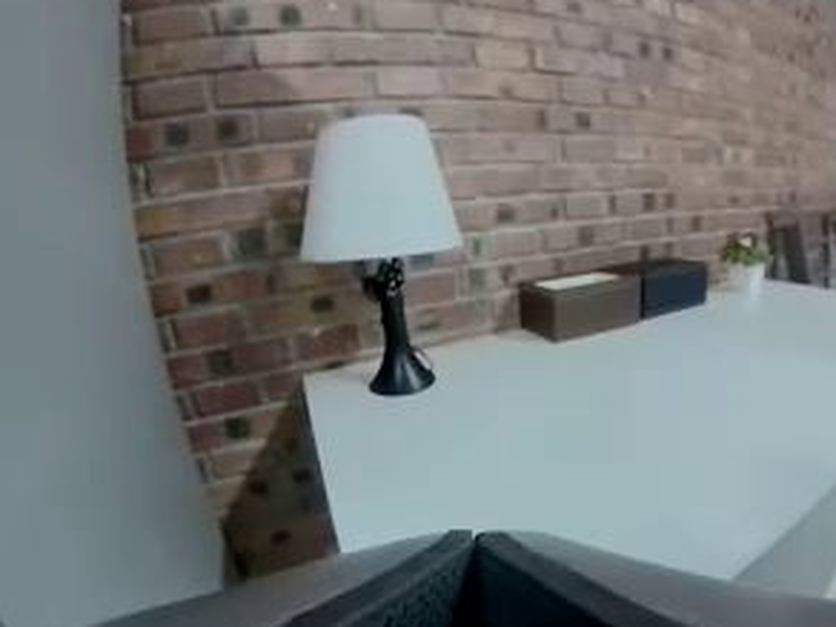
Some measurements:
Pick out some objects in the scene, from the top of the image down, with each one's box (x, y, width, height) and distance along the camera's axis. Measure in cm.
1. white table lamp: [301, 115, 163, 280], 47.9 cm
2. small potted plant: [719, 232, 54, 66], 91.1 cm
3. black box: [613, 258, 97, 63], 82.3 cm
4. brown box: [521, 275, 120, 69], 71.7 cm

